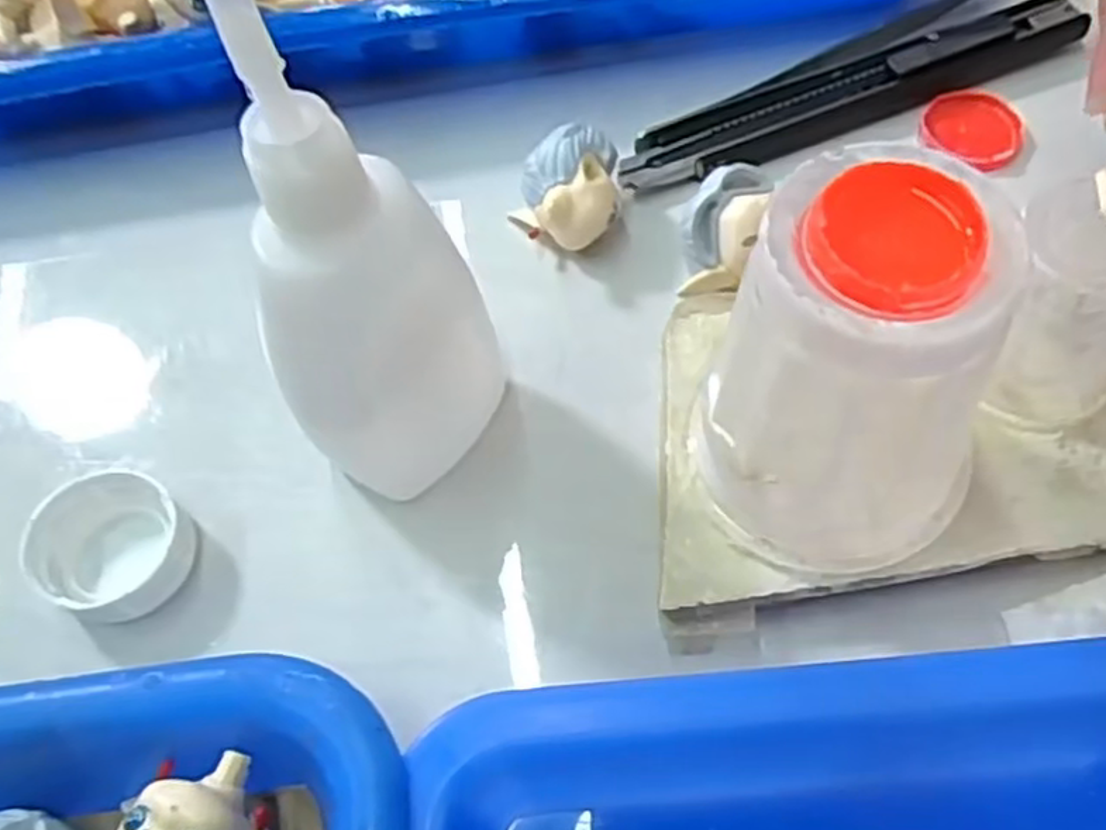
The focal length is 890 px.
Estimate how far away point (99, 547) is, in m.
0.182
